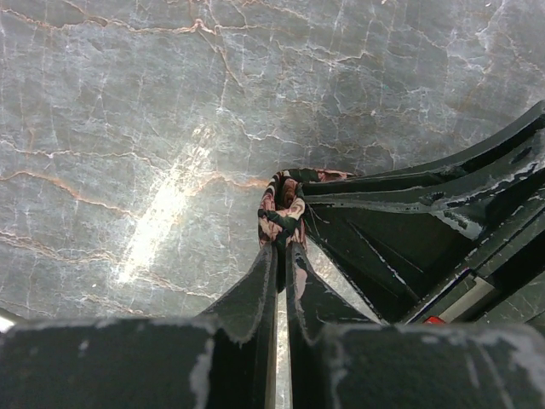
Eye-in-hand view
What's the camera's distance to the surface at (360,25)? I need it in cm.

About 23.5 centimeters.

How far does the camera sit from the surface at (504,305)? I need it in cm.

About 12.3 centimeters.

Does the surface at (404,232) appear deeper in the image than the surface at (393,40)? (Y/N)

N.

